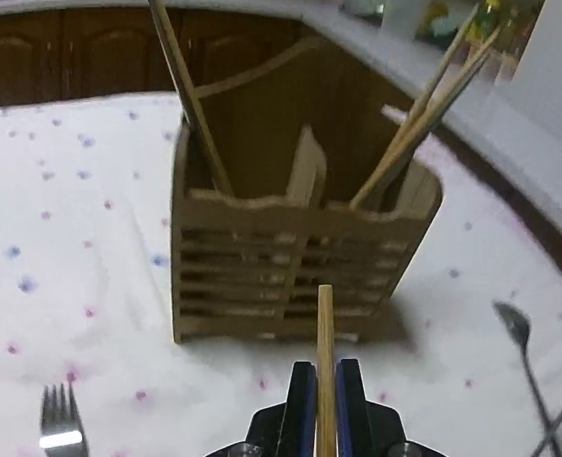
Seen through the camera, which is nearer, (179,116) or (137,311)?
(137,311)

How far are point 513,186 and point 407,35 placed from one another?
796mm

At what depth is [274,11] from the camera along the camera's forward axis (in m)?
1.174

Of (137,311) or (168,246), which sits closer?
(137,311)

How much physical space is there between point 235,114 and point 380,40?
0.944 metres

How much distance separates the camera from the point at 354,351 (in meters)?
0.290

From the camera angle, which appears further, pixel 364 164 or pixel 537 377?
pixel 537 377

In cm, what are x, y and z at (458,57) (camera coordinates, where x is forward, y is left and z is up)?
(103.7, -48.1, 48.6)

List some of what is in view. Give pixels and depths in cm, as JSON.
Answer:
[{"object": "wooden holder", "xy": [300, 255], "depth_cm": 23.7}, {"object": "fork", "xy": [64, 433], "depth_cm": 19.7}]

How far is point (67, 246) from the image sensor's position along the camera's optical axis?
31.2cm

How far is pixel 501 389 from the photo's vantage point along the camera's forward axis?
0.925 ft

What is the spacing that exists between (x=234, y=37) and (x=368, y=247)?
1.137 m

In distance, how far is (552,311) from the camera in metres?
0.369

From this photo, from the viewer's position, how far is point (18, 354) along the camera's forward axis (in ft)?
0.749

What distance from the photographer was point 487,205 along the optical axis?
51.1 centimetres

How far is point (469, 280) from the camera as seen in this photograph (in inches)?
15.00

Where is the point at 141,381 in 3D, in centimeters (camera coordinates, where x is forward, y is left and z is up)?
(23.8, 8.7, -9.2)

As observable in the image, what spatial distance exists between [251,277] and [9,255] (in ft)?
0.682
